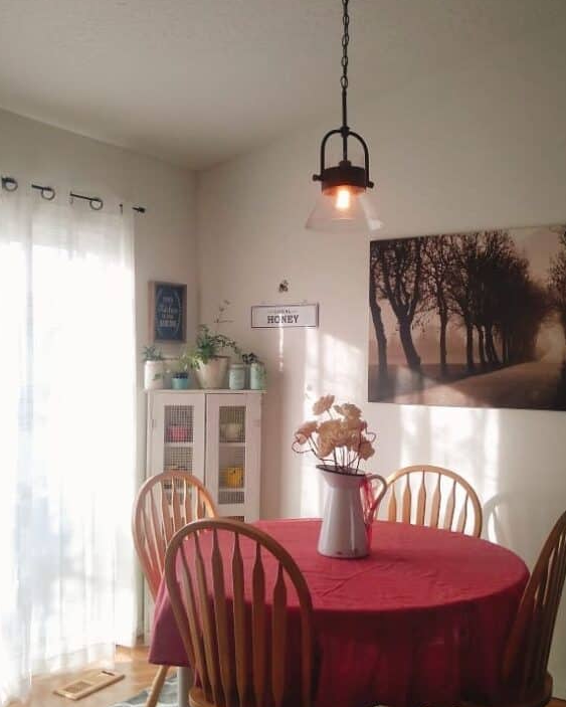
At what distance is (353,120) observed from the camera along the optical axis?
3.82m

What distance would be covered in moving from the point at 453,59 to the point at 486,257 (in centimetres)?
91

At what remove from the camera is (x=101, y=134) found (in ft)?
12.3

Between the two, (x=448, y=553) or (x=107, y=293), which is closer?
(x=448, y=553)

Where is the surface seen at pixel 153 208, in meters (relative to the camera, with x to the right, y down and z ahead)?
(-0.68, -0.76, 4.09)

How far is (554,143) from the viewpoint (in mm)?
3303

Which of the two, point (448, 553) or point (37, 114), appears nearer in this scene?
point (448, 553)

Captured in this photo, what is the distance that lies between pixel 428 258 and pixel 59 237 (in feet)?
5.54

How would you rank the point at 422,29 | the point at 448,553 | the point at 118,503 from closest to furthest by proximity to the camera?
the point at 448,553 < the point at 422,29 < the point at 118,503

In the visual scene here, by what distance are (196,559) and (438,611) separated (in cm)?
68

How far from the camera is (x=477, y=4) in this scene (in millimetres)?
2992

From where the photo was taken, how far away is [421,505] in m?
3.26

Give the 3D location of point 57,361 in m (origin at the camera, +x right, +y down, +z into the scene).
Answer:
(-1.01, 0.04, 3.47)

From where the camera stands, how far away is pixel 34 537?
133 inches

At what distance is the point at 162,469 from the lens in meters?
3.80

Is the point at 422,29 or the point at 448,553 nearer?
the point at 448,553

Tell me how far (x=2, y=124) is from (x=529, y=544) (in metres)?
2.91

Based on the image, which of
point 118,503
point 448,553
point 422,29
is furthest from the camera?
point 118,503

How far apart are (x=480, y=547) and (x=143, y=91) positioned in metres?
2.33

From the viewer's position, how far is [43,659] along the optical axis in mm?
3445

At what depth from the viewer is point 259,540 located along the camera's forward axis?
1.95 metres

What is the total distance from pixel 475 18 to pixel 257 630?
2490mm

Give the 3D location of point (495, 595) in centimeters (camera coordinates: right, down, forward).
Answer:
(59, 67, 212)
